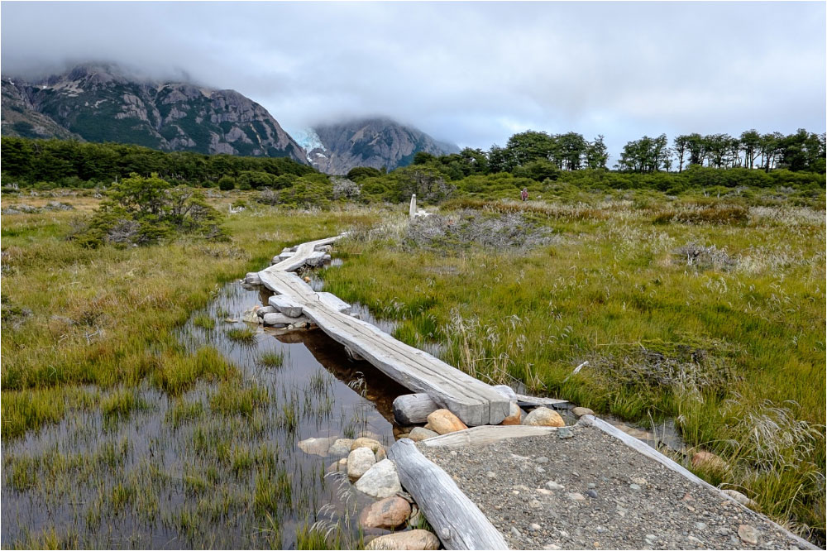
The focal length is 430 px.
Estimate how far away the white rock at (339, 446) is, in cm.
359.8
